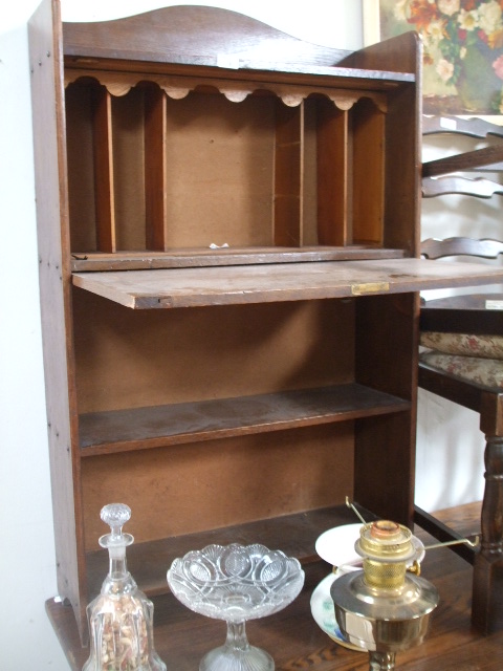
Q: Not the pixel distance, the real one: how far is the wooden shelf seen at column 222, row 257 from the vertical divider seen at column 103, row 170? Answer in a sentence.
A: My estimate is 0.26 m.
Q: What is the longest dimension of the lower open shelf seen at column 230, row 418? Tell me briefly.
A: Around 0.59 m long.
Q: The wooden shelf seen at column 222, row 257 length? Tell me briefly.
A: 0.57 m.
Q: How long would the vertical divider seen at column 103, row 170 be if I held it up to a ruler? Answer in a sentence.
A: I make the vertical divider seen at column 103, row 170 about 0.28 m.
